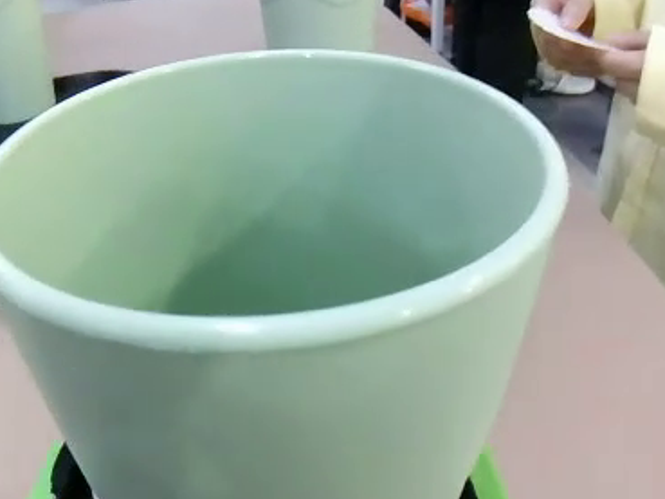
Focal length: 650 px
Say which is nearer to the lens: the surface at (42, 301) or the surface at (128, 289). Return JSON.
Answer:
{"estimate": "surface at (42, 301)"}
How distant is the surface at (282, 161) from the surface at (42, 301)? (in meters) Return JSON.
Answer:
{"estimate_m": 0.068}
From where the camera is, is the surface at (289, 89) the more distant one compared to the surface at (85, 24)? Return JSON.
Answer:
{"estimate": false}
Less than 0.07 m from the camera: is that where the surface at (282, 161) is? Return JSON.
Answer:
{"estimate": false}
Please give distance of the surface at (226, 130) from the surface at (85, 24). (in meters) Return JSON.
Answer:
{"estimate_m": 0.811}
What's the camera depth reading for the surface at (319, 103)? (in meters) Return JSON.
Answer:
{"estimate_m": 0.116}
